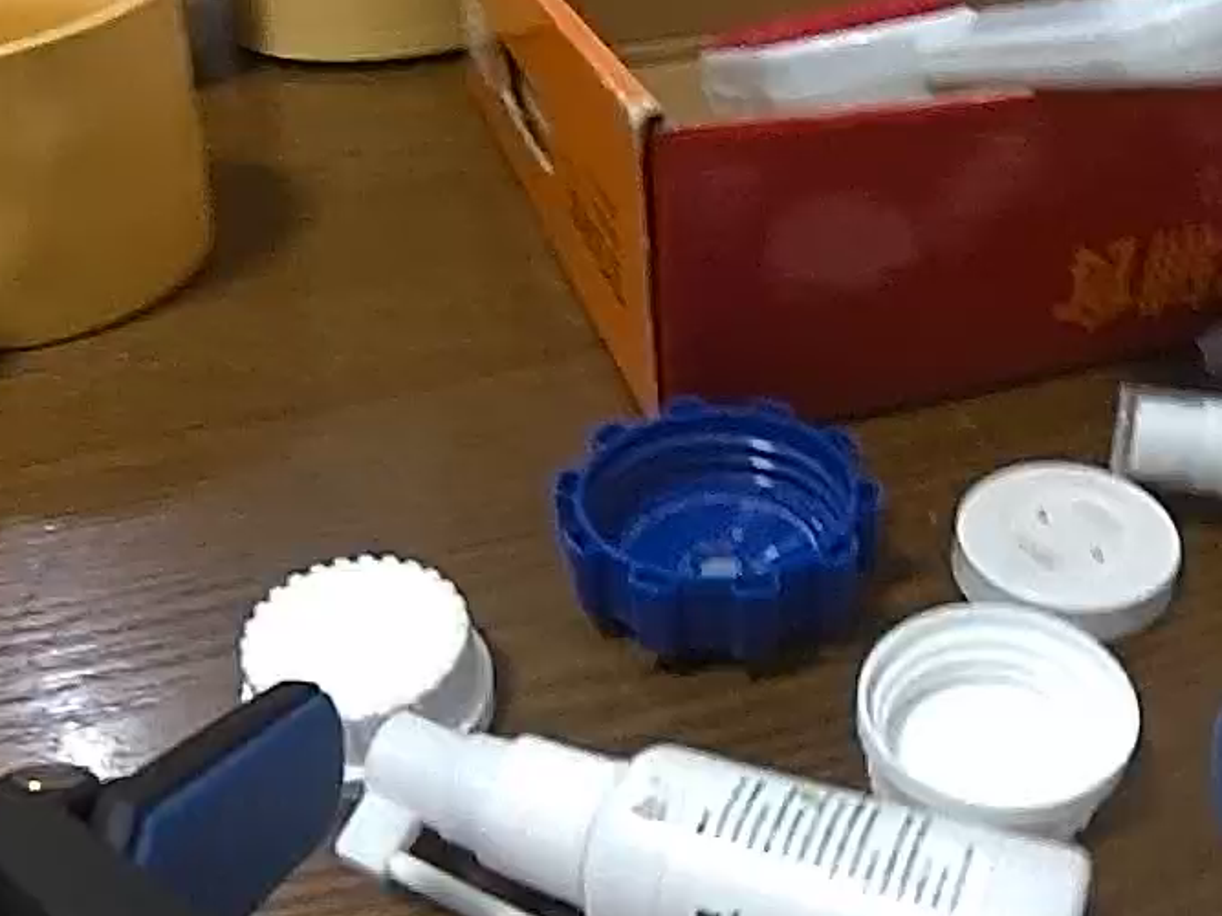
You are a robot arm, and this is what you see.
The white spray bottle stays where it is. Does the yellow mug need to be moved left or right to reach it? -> Right
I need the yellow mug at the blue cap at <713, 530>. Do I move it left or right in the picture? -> Right
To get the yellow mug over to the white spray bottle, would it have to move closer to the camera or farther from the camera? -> Closer
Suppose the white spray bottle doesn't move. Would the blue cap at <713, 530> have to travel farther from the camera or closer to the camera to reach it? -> Closer
